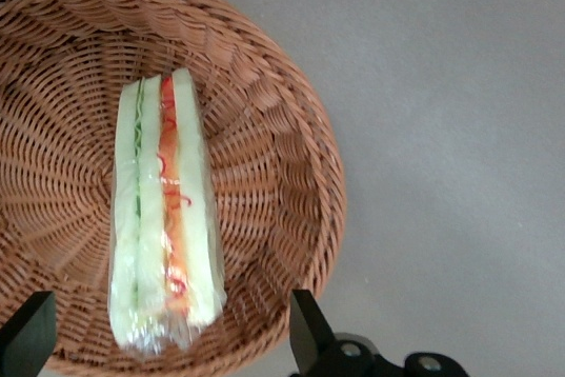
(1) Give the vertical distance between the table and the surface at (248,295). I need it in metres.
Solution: 0.028
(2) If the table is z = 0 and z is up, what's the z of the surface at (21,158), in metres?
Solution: 0.019
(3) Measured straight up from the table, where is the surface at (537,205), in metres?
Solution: 0.000
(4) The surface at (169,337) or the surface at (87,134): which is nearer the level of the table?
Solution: surface at (87,134)
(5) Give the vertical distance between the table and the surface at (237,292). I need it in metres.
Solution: 0.023
